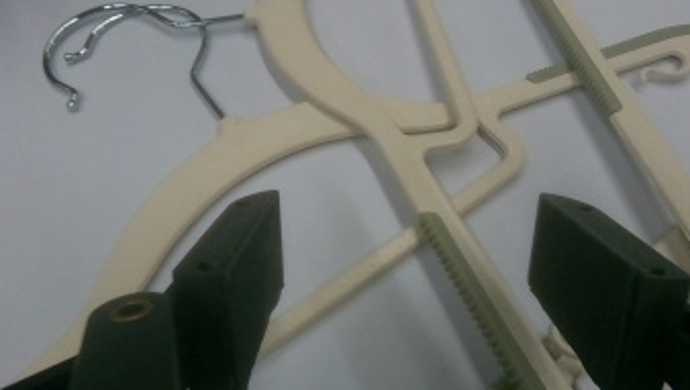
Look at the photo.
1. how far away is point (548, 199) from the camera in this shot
3.6 inches
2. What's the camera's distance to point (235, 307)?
2.8 inches
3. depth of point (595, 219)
3.3 inches
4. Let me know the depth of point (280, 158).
6.0 inches
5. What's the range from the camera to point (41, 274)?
5.3 inches
